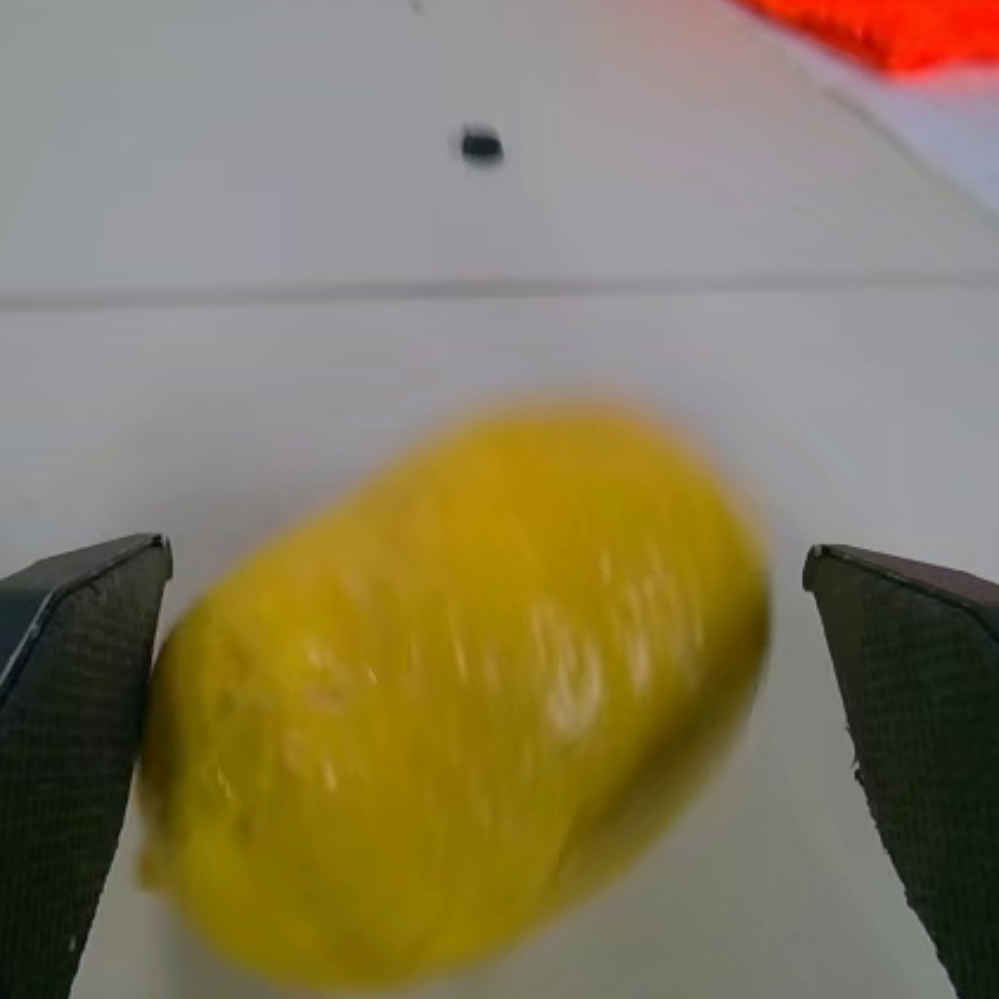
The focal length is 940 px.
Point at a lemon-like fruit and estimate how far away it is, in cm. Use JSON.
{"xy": [436, 711], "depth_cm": 8.0}
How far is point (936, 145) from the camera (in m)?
0.28
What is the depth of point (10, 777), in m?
0.06
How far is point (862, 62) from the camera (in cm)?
30.9
